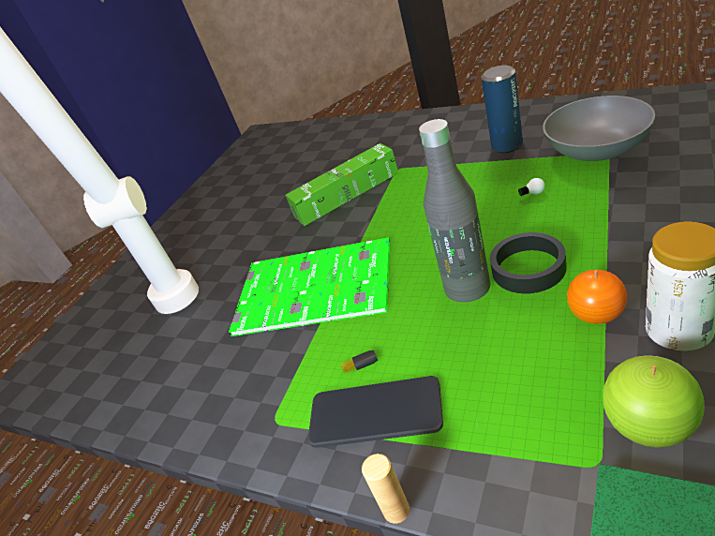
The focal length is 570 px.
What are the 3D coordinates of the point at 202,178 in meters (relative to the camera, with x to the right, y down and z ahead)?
(-0.336, -0.194, 1.232)

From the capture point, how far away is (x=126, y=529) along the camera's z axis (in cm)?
150.4

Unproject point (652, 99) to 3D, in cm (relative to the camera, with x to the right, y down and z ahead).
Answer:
(50.0, -28.5, 96.6)

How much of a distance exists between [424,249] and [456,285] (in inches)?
5.20

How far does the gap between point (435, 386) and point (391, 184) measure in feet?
1.521

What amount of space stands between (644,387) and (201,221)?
830mm

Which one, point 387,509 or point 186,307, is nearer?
point 387,509

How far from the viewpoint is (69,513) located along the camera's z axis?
5.244 feet

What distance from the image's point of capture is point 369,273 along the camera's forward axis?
2.633ft

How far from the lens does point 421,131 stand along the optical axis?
0.599 m

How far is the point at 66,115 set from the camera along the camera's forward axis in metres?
0.680

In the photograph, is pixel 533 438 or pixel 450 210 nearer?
pixel 533 438

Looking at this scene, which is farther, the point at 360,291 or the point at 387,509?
the point at 360,291

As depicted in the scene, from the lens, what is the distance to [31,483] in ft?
5.665

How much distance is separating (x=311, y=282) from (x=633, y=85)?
7.653 ft

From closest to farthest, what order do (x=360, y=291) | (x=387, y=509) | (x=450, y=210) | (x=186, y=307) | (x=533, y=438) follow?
1. (x=387, y=509)
2. (x=533, y=438)
3. (x=450, y=210)
4. (x=360, y=291)
5. (x=186, y=307)

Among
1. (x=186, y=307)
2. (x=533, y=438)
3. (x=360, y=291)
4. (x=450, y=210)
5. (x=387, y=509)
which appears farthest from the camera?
(x=186, y=307)

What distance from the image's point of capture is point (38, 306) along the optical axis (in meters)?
2.527

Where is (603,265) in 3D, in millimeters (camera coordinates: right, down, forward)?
(303, -3, 701)

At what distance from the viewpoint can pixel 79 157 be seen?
2.315 feet

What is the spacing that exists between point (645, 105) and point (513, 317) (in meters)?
0.439

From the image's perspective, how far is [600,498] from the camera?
46.6 centimetres

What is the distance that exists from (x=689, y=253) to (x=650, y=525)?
0.235 meters
